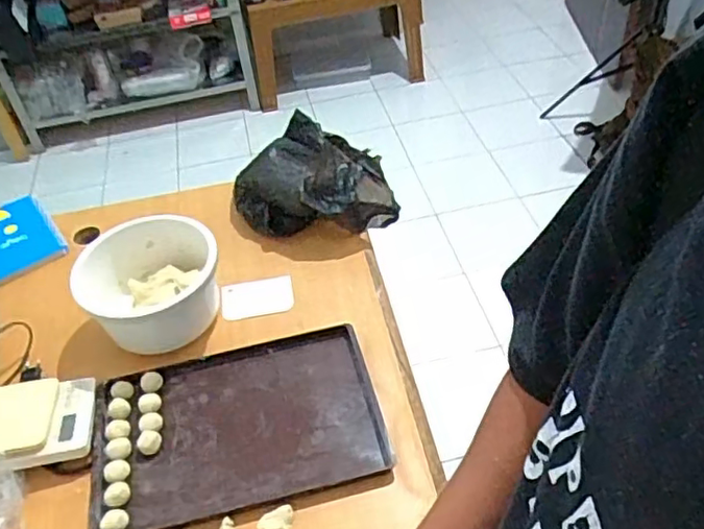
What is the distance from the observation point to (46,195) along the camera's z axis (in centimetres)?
260.1

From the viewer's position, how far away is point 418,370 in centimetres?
184.0

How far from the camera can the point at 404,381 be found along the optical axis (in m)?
0.896

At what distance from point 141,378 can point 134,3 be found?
6.860 ft

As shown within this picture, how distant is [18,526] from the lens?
0.770 meters

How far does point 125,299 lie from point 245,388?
0.860 feet

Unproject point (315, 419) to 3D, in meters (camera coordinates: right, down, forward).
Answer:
(-0.049, 0.207, 0.858)

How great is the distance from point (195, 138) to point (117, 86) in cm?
38.6

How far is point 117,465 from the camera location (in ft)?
2.694

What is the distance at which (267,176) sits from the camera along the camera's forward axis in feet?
3.662

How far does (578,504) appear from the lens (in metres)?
0.278

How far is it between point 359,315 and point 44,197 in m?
2.083

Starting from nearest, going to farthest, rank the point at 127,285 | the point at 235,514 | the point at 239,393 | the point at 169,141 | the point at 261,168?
the point at 235,514, the point at 239,393, the point at 127,285, the point at 261,168, the point at 169,141

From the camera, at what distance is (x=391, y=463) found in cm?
80.7

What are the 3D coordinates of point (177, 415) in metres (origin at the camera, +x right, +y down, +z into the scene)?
(-0.237, 0.206, 0.871)

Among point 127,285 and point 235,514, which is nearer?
point 235,514

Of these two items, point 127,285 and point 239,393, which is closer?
point 239,393

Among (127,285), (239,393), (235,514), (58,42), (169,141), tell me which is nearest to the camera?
(235,514)

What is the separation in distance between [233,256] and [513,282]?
93.6 centimetres

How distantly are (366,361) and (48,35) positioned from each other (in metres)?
2.277

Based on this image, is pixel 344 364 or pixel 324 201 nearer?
pixel 344 364

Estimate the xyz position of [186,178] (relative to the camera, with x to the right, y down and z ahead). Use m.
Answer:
(-0.724, -0.373, 2.796)

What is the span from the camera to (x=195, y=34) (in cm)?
268.8
